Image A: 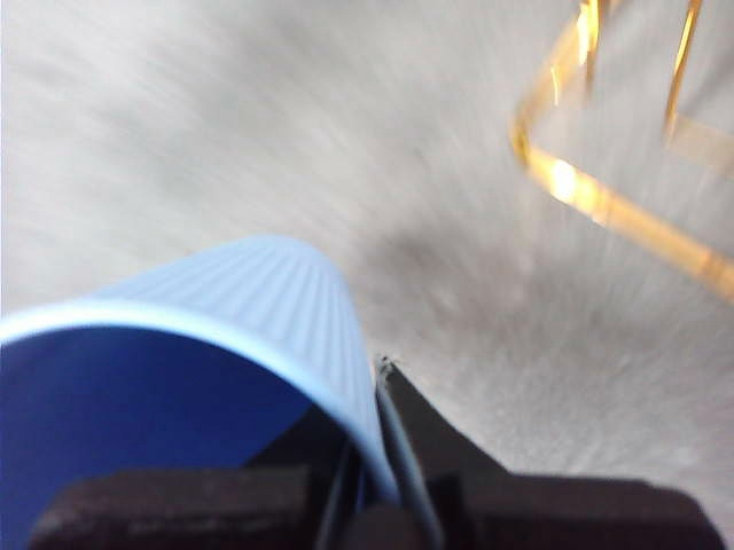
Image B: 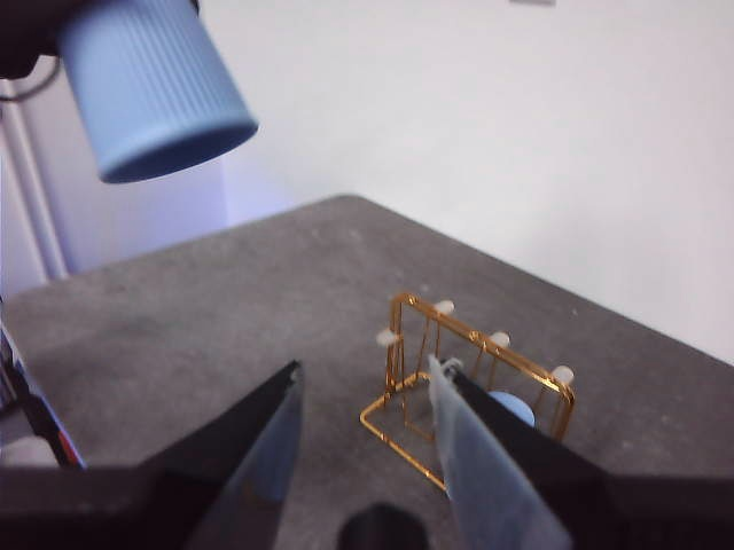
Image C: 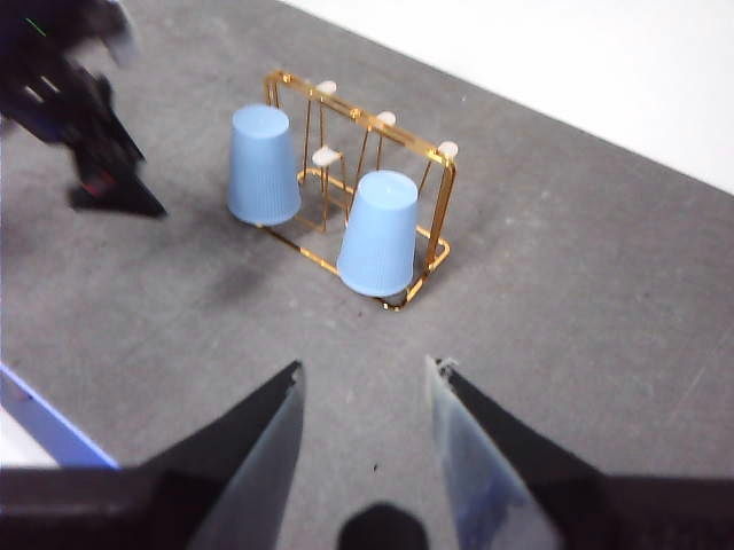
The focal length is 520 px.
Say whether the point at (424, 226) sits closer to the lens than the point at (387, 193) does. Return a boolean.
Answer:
false
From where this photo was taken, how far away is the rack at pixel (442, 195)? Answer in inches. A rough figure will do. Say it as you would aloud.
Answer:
twenty inches
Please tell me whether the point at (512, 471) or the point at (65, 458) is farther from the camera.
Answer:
the point at (65, 458)
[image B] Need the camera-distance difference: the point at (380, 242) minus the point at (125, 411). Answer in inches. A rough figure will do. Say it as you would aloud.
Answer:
sixteen inches
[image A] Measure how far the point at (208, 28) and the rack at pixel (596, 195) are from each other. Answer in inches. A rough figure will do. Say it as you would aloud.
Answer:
nine inches
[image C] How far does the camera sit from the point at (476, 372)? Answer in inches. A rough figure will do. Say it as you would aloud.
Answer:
twenty-one inches
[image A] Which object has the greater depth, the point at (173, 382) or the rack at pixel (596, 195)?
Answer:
the rack at pixel (596, 195)
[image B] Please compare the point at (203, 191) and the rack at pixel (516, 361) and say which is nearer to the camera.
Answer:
the rack at pixel (516, 361)
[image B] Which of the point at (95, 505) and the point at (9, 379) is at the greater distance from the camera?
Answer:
the point at (9, 379)
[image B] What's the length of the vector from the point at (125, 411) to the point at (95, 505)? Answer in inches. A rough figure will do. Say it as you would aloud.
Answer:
twenty-seven inches
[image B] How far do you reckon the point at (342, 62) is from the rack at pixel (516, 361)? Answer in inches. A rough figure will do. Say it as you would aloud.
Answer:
thirty-three inches
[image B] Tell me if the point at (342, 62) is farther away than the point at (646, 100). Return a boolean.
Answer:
true
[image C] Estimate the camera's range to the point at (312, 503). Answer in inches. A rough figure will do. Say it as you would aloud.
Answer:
seventeen inches
